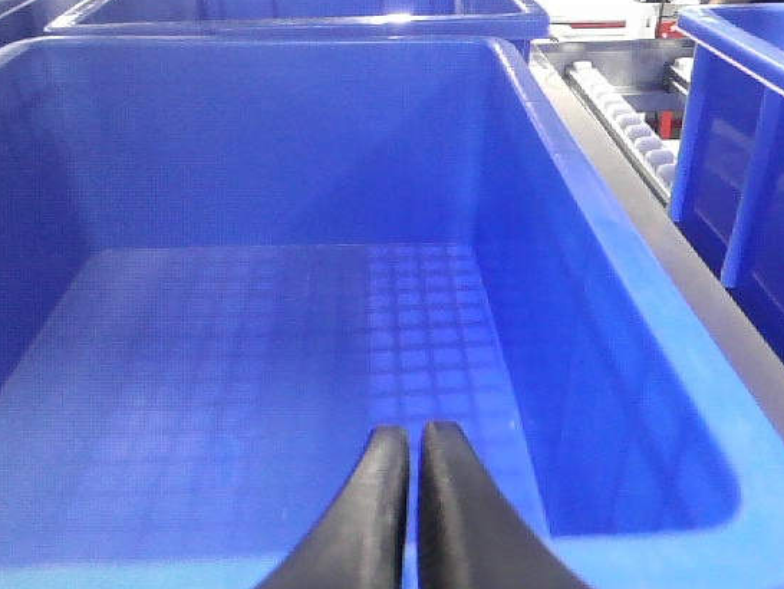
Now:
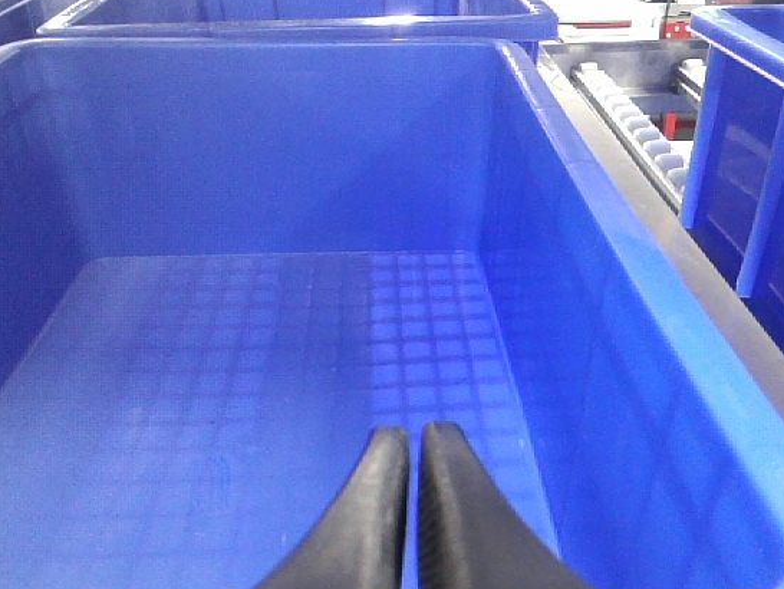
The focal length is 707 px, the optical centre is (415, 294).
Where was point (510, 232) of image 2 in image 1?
[501, 222]
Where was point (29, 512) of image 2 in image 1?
[39, 489]
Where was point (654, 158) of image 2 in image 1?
[644, 154]
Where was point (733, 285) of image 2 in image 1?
[717, 274]
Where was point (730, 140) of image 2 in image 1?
[718, 136]
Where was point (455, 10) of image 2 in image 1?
[450, 9]
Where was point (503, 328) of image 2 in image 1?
[495, 317]
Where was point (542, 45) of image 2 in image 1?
[535, 43]
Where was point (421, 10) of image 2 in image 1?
[417, 10]
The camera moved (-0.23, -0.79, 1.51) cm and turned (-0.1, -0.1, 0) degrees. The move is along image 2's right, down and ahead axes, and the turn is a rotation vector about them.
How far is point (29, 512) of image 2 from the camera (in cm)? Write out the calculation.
Match in image 1: (39, 489)
Lens distortion: small
With the camera's turn undone = (39, 489) rotated by (0.1, 0.1, 0) degrees = (41, 487)
Disparity in y = 487 − 512 = -25 px
Pixels from centre = 487 − 294 = 193 px
Depth = (focal length × move down − pixels from centre × move ahead) ÷ disparity = (707 × (-0.79) − 193 × 1.51) ÷ (-25) = (-558.53 − 291.43) ÷ (-25) = -849.96 ÷ (-25) = 34.0 cm
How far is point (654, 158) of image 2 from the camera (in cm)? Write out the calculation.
Match in image 1: (644, 154)
Lens distortion: small
With the camera's turn undone = (644, 154) rotated by (0.1, 0.1, 0) degrees = (645, 153)
Disparity in x = 645 − 654 = -9 px, too small to triangulate
Estimated depth ≈ 74.2 cm
